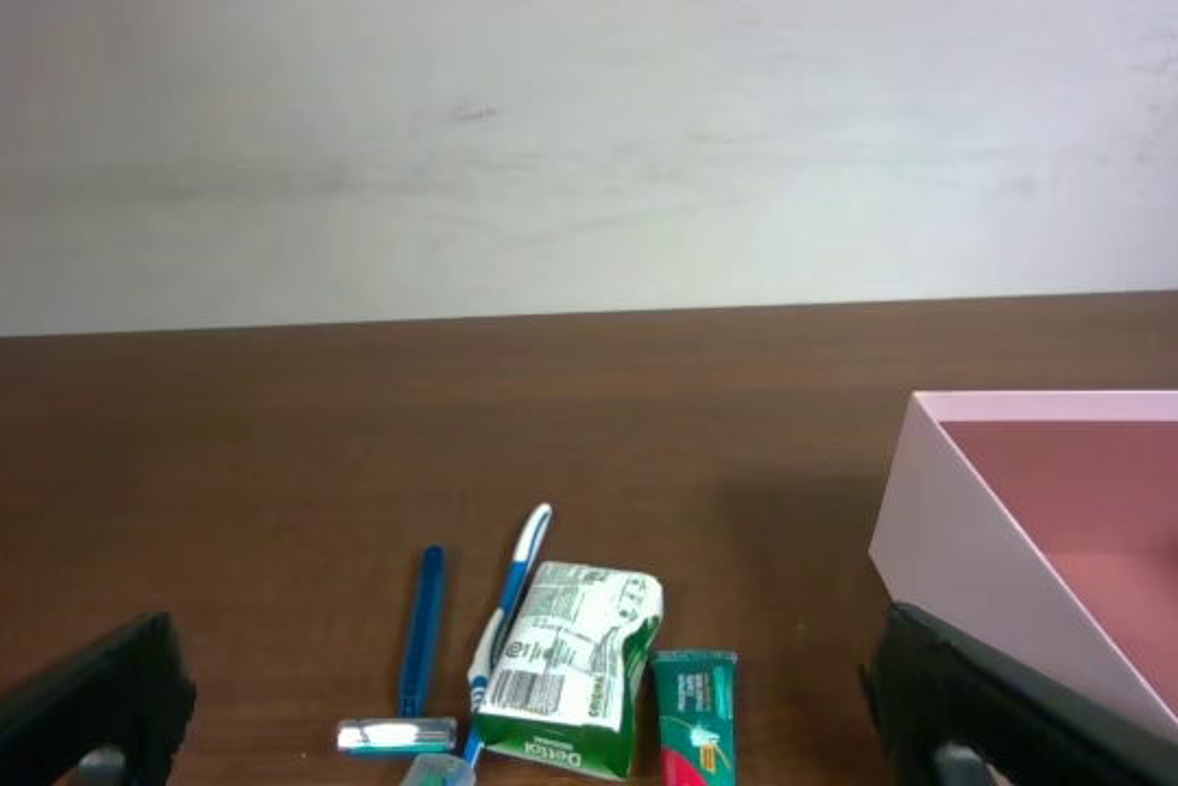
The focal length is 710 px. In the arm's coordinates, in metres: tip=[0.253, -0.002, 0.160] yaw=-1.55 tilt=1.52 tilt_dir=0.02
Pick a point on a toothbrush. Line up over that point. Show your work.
Toothbrush: at (539, 520)
Going straight down, the gripper lands: below the picture
Offset right in the picture ≈ -0.001 m
Offset up in the picture ≈ 0.228 m
Picture right, in the arm's axes = (cos(yaw), sin(yaw)) = (cos(-1.55), sin(-1.55)) = (0.021, -1.000)
Picture up, in the arm's axes = (-sin(yaw), cos(yaw)) = (1.000, 0.021)
Move = offset right × picture right + offset up × picture up = -0.001 × (0.021, -1.000) + 0.228 × (1.000, 0.021) = (0.228, 0.006) m
Goal = tip + move = (0.253, -0.002) + (0.228, 0.006) = (0.481, 0.004) m
Length of the move = √(0.228² + 0.006²) = 0.228 m
Lined up before the move (within 0.02 m)? 0.228 ≥ 0.02, so no
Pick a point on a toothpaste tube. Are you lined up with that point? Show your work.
Toothpaste tube: at (694, 673)
Going straight down, the gripper lands: below the picture
Offset right in the picture ≈ 0.060 m
Offset up in the picture ≈ 0.126 m
Picture right, in the arm's axes = (cos(yaw), sin(yaw)) = (cos(-1.55), sin(-1.55)) = (0.021, -1.000)
Picture up, in the arm's axes = (-sin(yaw), cos(yaw)) = (1.000, 0.021)
Move = offset right × picture right + offset up × picture up = 0.060 × (0.021, -1.000) + 0.126 × (1.000, 0.021) = (0.127, -0.057) m
Goal = tip + move = (0.253, -0.002) + (0.127, -0.057) = (0.380, -0.059) m
Length of the move = √(0.127² + (-0.057)²) = 0.139 m
Lined up (within 0.02 m)? 0.139 ≥ 0.02, so no
